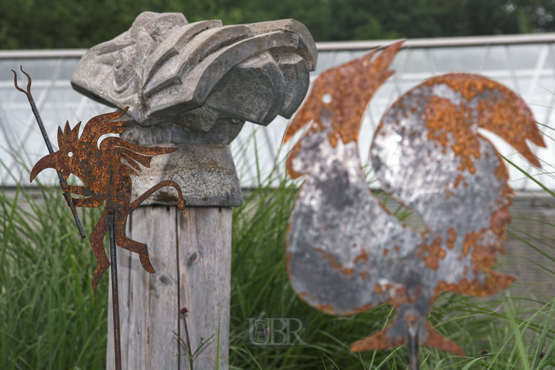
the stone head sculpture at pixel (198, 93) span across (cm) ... 54
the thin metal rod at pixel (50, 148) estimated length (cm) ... 37
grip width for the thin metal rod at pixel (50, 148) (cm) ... 1
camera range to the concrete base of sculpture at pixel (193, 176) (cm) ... 194
